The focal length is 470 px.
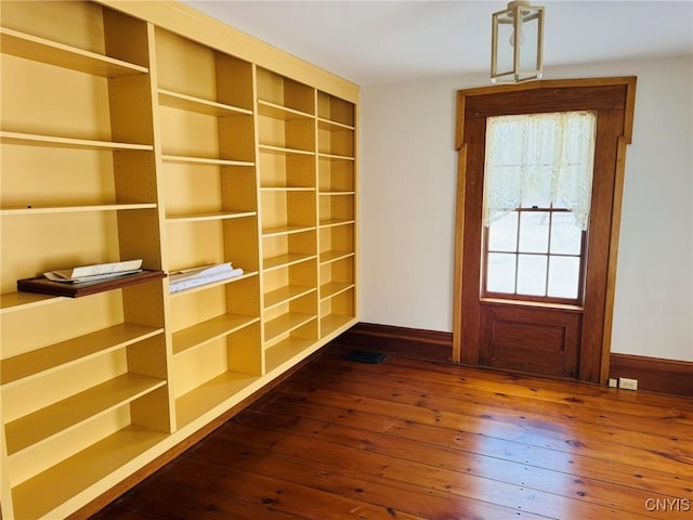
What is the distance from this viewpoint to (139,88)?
2.18 meters

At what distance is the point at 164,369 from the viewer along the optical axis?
2.34m

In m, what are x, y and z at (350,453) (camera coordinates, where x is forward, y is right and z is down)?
(2.80, 0.02, 1.15)

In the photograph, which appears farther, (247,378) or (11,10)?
(247,378)

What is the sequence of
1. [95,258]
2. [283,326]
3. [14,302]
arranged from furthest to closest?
1. [283,326]
2. [95,258]
3. [14,302]

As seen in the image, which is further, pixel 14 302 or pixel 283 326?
pixel 283 326

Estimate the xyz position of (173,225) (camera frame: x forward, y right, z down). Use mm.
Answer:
(2721, -996, -197)

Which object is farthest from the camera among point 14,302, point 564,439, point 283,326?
point 283,326

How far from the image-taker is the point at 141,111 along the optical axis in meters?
2.19

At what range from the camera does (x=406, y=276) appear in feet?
14.2

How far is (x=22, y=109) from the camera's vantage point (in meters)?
1.90

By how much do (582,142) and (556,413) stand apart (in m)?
2.01

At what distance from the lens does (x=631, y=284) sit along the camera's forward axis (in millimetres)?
3598

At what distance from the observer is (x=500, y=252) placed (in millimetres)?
3988

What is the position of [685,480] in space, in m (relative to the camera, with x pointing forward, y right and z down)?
(2.50, 1.80, 1.17)

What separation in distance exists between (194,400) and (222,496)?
565mm

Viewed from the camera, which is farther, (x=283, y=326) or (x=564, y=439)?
(x=283, y=326)

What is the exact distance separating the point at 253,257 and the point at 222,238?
255 mm

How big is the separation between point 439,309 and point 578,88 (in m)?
2.08

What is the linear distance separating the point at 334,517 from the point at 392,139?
10.0 ft

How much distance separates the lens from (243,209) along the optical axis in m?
2.97

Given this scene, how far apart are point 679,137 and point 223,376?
11.7ft

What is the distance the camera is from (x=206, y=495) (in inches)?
96.0
